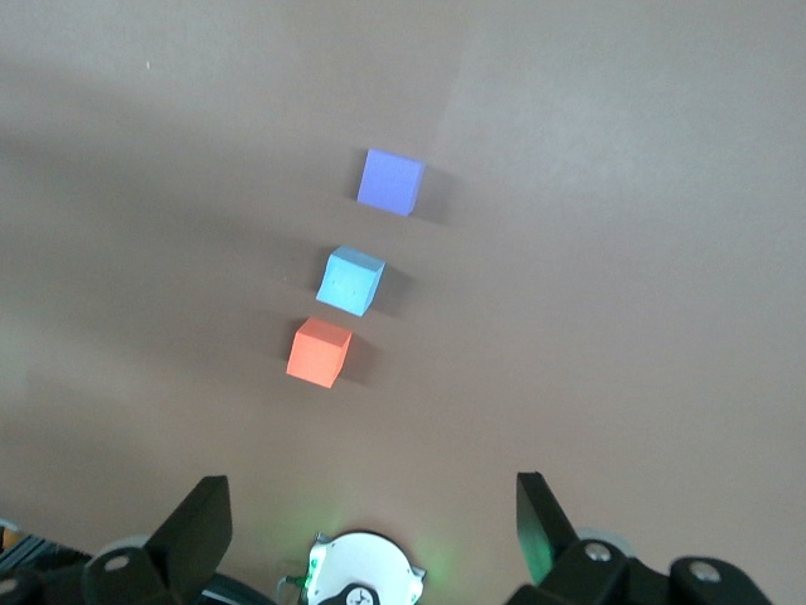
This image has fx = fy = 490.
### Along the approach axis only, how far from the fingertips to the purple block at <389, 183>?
~403 mm.

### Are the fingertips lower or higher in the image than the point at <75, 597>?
Higher.

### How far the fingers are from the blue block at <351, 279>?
~437 mm.

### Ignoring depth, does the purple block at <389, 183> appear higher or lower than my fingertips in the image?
Higher.

